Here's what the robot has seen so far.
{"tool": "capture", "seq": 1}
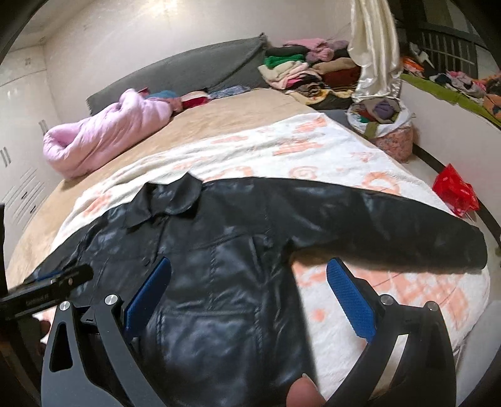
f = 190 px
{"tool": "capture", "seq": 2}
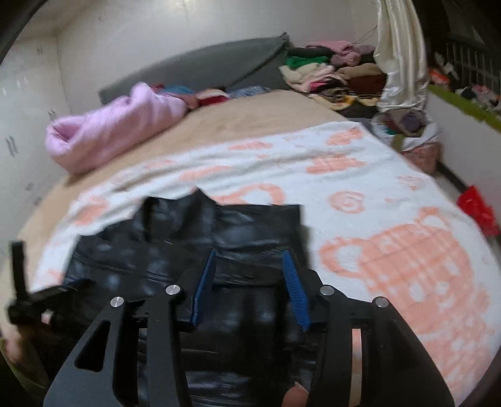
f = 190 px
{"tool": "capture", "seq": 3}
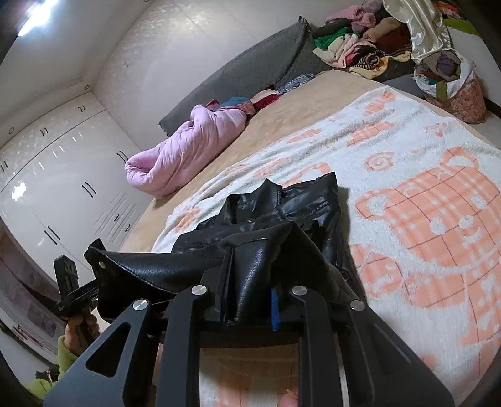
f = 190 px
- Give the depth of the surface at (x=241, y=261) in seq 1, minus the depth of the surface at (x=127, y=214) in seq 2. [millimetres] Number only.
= -129
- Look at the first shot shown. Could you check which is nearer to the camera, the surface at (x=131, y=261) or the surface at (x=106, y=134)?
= surface at (x=131, y=261)
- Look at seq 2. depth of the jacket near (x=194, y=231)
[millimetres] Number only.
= 271
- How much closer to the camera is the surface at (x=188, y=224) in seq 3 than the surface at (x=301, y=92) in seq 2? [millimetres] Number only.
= 690
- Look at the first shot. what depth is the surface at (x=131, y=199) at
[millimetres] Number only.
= 455
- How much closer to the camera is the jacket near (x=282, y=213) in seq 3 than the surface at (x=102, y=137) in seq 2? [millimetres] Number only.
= 377
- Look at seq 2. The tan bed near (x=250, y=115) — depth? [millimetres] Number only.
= 868
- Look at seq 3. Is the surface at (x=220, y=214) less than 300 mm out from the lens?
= No.
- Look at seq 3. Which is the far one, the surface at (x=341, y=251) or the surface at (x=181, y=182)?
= surface at (x=181, y=182)
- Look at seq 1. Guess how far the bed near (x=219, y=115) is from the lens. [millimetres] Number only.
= 975
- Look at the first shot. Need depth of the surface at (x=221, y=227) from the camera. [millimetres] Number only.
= 303
